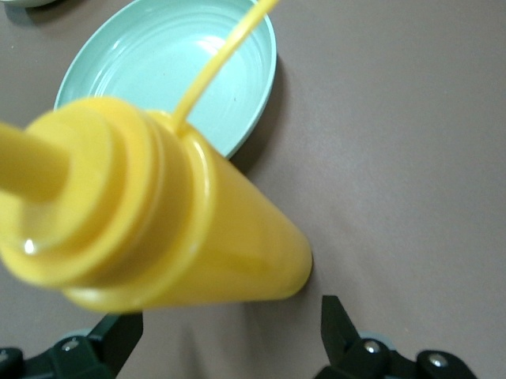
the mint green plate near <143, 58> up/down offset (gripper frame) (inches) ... 7 up
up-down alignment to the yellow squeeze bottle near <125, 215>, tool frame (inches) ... 3 up
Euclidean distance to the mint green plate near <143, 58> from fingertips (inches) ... 9
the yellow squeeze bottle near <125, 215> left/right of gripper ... left
